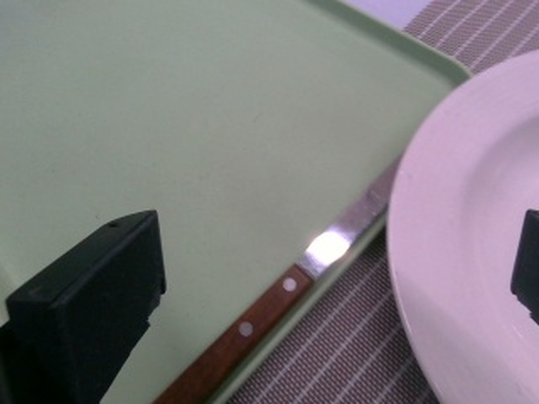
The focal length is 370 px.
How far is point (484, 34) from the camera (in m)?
0.234
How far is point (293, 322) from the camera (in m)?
0.168
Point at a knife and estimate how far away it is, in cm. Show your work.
Pixel: (208, 372)
Edge pixels: (277, 279), (298, 300)
Size in the image = sqrt((298 - 277)^2 + (300 - 279)^2) = 30 px
Physical size ≈ 1.4 cm
Depth = focal length * physical size / size in the image = 370 * 1.4 / 30 = 17.3 cm
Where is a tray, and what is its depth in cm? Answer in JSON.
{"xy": [219, 113], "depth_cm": 22.7}
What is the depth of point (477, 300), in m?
0.151
